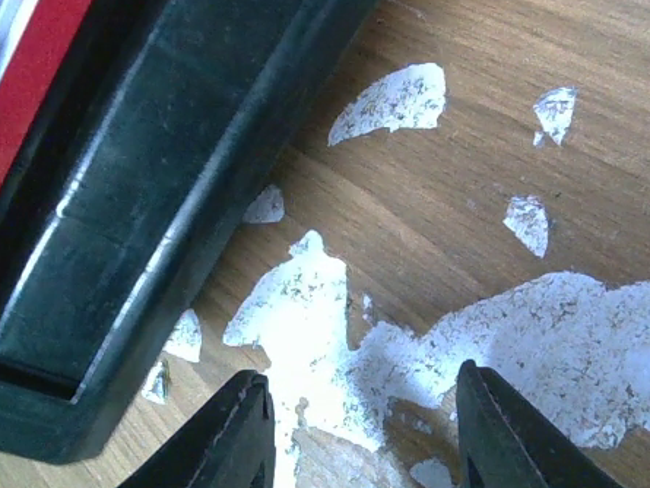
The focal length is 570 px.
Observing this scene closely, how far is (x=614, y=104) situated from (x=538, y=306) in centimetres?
3.5

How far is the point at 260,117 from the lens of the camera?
0.094m

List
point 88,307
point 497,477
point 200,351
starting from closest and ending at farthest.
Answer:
point 497,477, point 88,307, point 200,351

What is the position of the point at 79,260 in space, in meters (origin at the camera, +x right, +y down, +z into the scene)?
(-0.040, 0.003, 0.096)

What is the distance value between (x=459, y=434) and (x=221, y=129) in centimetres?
6.4

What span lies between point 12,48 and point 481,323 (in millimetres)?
86

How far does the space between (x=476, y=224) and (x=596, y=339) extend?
0.027m

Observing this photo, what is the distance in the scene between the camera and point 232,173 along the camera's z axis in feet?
0.321

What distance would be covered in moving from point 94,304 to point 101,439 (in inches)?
1.14

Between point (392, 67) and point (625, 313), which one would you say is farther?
point (392, 67)

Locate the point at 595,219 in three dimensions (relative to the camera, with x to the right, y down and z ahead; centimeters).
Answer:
(4.4, -0.4, 8.9)

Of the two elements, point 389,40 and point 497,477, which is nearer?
point 497,477

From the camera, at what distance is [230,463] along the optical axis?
7.6 centimetres

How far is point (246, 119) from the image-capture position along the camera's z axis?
9.3 centimetres

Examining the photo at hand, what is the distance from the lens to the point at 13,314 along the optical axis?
0.097 meters

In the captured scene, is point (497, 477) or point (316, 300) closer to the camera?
point (497, 477)

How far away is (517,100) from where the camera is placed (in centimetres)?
9.7

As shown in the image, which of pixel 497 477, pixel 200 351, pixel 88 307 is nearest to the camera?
pixel 497 477

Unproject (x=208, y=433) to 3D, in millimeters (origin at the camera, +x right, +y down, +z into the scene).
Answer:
(-14, 23, 73)

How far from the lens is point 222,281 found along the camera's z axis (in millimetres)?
132

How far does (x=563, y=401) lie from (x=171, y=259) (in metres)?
0.069

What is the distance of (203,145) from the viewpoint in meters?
0.094

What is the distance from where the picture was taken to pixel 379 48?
11.3cm
